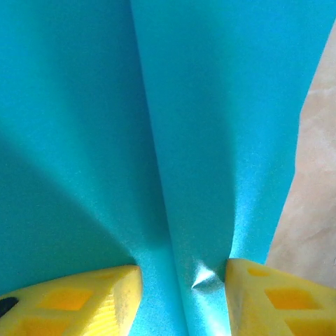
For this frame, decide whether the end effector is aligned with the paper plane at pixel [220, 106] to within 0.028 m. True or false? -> false
